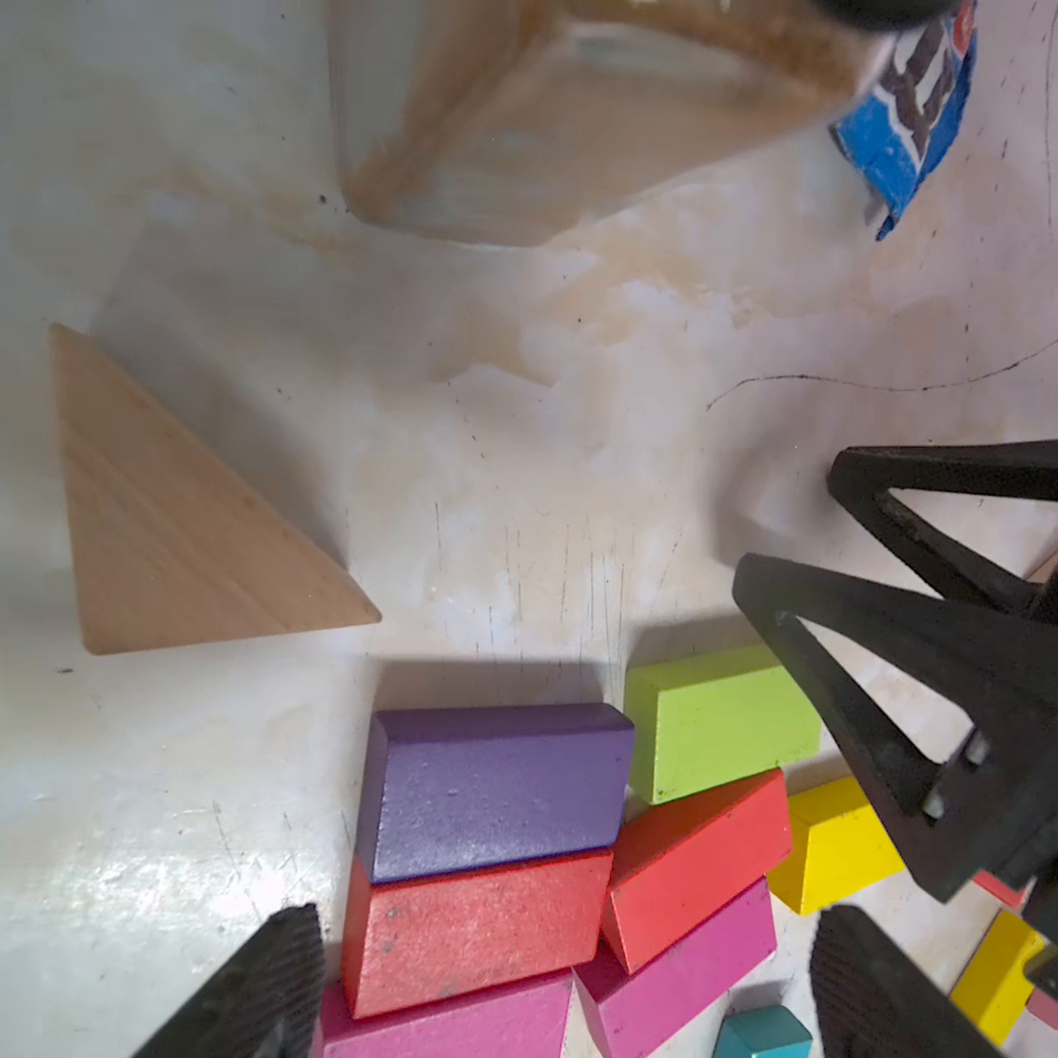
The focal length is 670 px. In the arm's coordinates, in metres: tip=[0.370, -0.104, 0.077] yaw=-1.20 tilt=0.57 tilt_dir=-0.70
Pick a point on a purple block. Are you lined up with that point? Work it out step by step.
Purple block: at (488, 784)
Where the gripper would land: (437, 786)
Gap right in the picture ≈ 0.012 m
Gap up in the picture ≈ -0.003 m
Picture right, in the arm's axes = (cos(yaw), sin(yaw)) = (cos(-1.20), sin(-1.20)) = (0.362, -0.932)
Picture up, in the arm's axes = (-sin(yaw), cos(yaw)) = (0.932, 0.362)
Move = gap right × picture right + gap up × picture up = 0.012 × (0.362, -0.932) + (-0.003) × (0.932, 0.362) = (0.002, -0.012) m
New position = tip + move = (0.370, -0.104) + (0.002, -0.012) = (0.372, -0.116) m
Distance to move = √(0.002² + (-0.012)²) = 0.012 m
Lined up (within 0.02 m)? 0.012 < 0.02, so yes
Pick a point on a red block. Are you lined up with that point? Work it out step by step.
Red block: at (707, 842)
Where the gripper would land: (437, 786)
Gap right in the picture ≈ 0.075 m
Gap up in the picture ≈ -0.036 m
Picture right, in the arm's axes = (cos(yaw), sin(yaw)) = (cos(-1.20), sin(-1.20)) = (0.362, -0.932)
Picture up, in the arm's axes = (-sin(yaw), cos(yaw)) = (0.932, 0.362)
Move = gap right × picture right + gap up × picture up = 0.075 × (0.362, -0.932) + (-0.036) × (0.932, 0.362) = (-0.006, -0.083) m
New position = tip + move = (0.370, -0.104) + (-0.006, -0.083) = (0.364, -0.187) m
Distance to move = √((-0.006)² + (-0.083)²) = 0.083 m
Lined up (within 0.02 m)? 0.083 ≥ 0.02, so no
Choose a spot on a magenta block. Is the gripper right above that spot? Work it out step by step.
Magenta block: at (641, 1004)
Where the gripper would land: (437, 786)
Gap right in the picture ≈ 0.055 m
Gap up in the picture ≈ -0.077 m
Picture right, in the arm's axes = (cos(yaw), sin(yaw)) = (cos(-1.20), sin(-1.20)) = (0.362, -0.932)
Picture up, in the arm's axes = (-sin(yaw), cos(yaw)) = (0.932, 0.362)
Move = gap right × picture right + gap up × picture up = 0.055 × (0.362, -0.932) + (-0.077) × (0.932, 0.362) = (-0.052, -0.079) m
New position = tip + move = (0.370, -0.104) + (-0.052, -0.079) = (0.318, -0.183) m
Distance to move = √((-0.052)² + (-0.079)²) = 0.095 m
Lined up (within 0.02 m)? 0.095 ≥ 0.02, so no
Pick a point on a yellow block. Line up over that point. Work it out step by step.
Yellow block: at (846, 855)
Where the gripper would land: (437, 786)
Gap right in the picture ≈ 0.134 m
Gap up in the picture ≈ -0.058 m
Picture right, in the arm's axes = (cos(yaw), sin(yaw)) = (cos(-1.20), sin(-1.20)) = (0.362, -0.932)
Picture up, in the arm's axes = (-sin(yaw), cos(yaw)) = (0.932, 0.362)
Move = gap right × picture right + gap up × picture up = 0.134 × (0.362, -0.932) + (-0.058) × (0.932, 0.362) = (-0.006, -0.146) m
New position = tip + move = (0.370, -0.104) + (-0.006, -0.146) = (0.364, -0.250) m
Distance to move = √((-0.006)² + (-0.146)²) = 0.146 m
Lined up already (within 0.02 m)? 0.146 ≥ 0.02, so no
